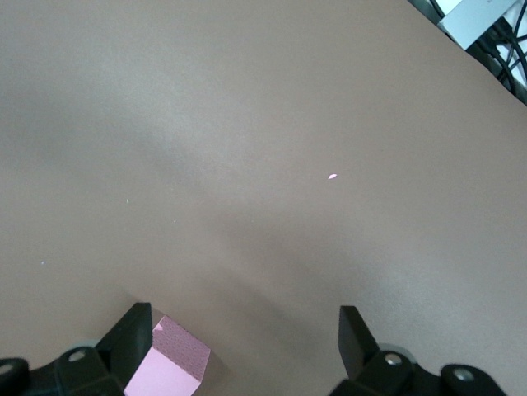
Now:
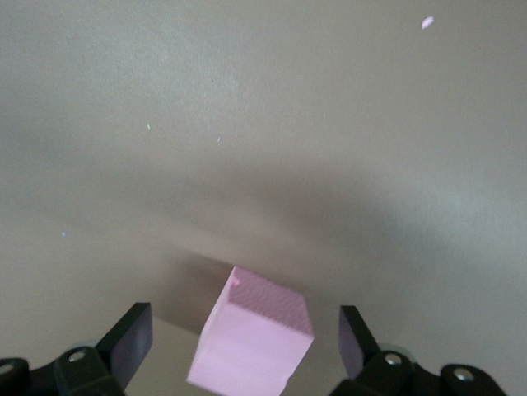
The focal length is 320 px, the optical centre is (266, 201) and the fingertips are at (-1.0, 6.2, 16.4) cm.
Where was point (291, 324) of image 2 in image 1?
[187, 370]
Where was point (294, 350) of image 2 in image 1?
[185, 389]
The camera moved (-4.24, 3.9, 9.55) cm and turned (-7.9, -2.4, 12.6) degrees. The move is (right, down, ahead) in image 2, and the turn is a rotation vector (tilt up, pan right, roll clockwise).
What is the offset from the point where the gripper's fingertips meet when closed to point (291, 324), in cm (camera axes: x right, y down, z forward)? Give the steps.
In image 1: (187, 370)
Lens distortion: small
With the camera's turn undone = (187, 370) rotated by (7.9, 2.4, -12.6) degrees = (237, 327)
Disparity in x = 237 - 291 = -54 px
Pixels from centre = 237 - 266 = -29 px
Depth = (focal length * move right - pixels from centre * move ahead) / disparity = (320 * (-4.24) - (-29) * 9.55) / (-54) = (-1356.8 - (-276.95)) / (-54) = -1079.85 / (-54) = 20.0 cm
Right of the camera = (x - centre x) * depth / focal length = (291 - 266) * 20.0 / 320 = 1.6 cm
Down from the camera = (y - centre y) * depth / focal length = (324 - 201) * 20.0 / 320 = 7.7 cm
Offset = (right, down, depth) - fingertips = (1.6, 7.7, 20.0) - (-1.0, 6.2, 16.4) = (2.6, 1.5, 3.6) cm
Between the fingers? no
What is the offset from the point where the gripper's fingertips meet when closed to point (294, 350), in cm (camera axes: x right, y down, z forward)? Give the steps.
In image 1: (185, 389)
Lens distortion: small
With the camera's turn undone = (185, 389) rotated by (7.9, 2.4, -12.6) degrees = (239, 343)
Disparity in x = 239 - 294 = -55 px
Pixels from centre = 239 - 266 = -27 px
Depth = (focal length * move right - pixels from centre * move ahead) / disparity = (320 * (-4.24) - (-27) * 9.55) / (-55) = (-1356.8 - (-257.85)) / (-55) = -1098.95 / (-55) = 20.0 cm
Right of the camera = (x - centre x) * depth / focal length = (294 - 266) * 20.0 / 320 = 1.8 cm
Down from the camera = (y - centre y) * depth / focal length = (350 - 201) * 20.0 / 320 = 9.3 cm
Offset = (right, down, depth) - fingertips = (1.8, 9.3, 20.0) - (-1.0, 6.2, 16.4) = (2.8, 3.1, 3.6) cm
Between the fingers? no
